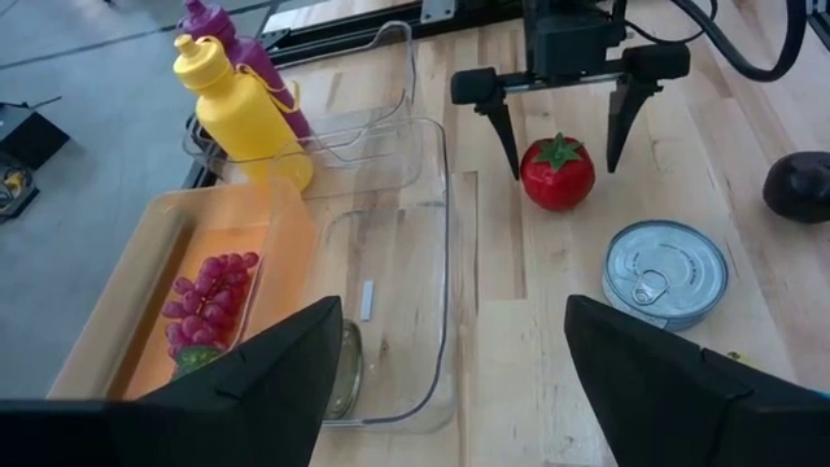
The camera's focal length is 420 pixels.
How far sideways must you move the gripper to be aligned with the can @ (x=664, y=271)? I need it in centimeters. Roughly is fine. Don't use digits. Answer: eighteen centimetres to the right
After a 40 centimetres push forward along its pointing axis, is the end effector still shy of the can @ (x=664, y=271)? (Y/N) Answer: N
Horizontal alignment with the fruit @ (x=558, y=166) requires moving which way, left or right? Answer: right
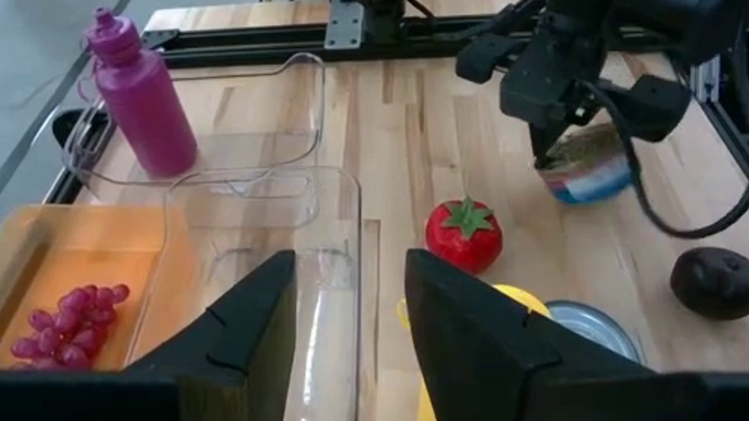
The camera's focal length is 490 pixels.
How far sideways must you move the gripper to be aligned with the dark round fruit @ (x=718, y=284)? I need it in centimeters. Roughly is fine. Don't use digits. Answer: thirty centimetres to the right
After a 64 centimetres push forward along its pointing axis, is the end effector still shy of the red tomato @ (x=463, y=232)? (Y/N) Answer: N
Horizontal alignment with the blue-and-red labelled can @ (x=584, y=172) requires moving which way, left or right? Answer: right
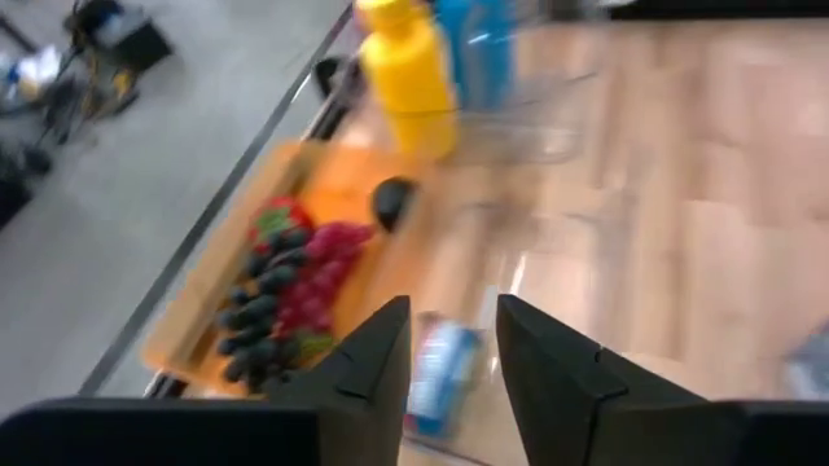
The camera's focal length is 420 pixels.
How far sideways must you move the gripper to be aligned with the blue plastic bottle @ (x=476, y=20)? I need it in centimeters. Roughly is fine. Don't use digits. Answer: four centimetres to the right
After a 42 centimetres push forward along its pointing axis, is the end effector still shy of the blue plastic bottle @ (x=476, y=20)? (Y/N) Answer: N
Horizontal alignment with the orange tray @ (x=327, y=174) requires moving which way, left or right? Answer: left
